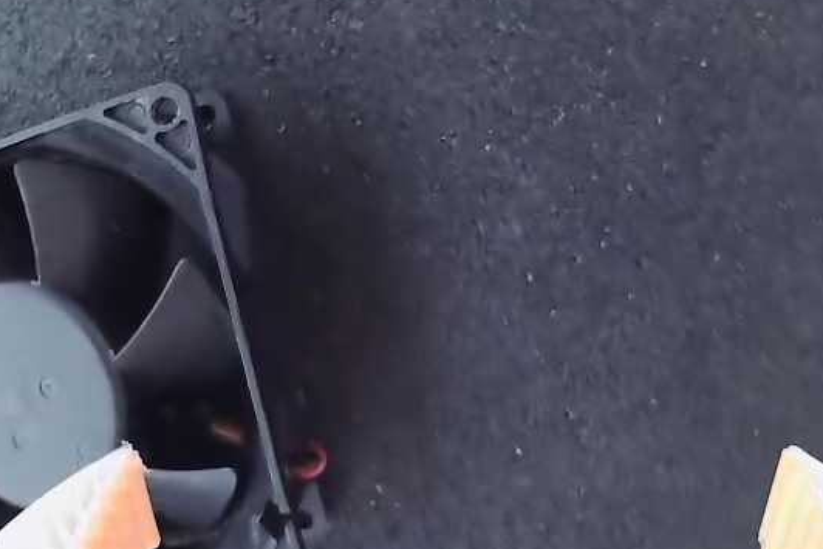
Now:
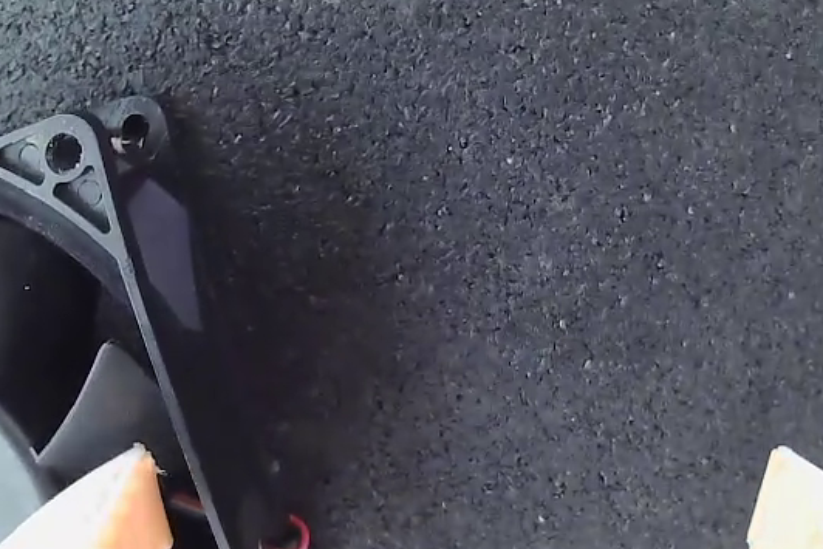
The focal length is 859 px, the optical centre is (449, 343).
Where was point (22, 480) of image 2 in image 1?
[99, 377]
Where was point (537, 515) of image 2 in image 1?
[515, 448]
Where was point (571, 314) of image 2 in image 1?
[537, 271]
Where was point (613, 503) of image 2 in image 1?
[578, 438]
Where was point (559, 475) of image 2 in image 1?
[531, 411]
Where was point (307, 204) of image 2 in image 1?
[333, 182]
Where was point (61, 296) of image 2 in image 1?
[142, 230]
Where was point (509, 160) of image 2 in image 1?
[487, 147]
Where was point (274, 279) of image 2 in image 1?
[305, 240]
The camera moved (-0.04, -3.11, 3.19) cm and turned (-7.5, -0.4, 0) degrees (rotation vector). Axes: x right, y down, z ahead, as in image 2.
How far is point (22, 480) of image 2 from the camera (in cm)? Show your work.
In image 1: (99, 377)
Lens distortion: too large to triangulate
Depth: about 10.2 cm
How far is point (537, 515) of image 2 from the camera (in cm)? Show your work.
In image 1: (515, 448)
Lens distortion: small
With the camera's turn undone = (515, 448) rotated by (7.5, 0.4, 0) degrees = (521, 335)
Disparity in y = 335 - 515 = -180 px
Pixels from centre = 335 - 343 = -8 px
Depth = (focal length * move down - pixels from centre * move ahead) / disparity = (859 * (-3.11) - (-8) * 3.19) / (-180) = (-2671.49 - (-25.52)) / (-180) = -2645.97 / (-180) = 14.7 cm
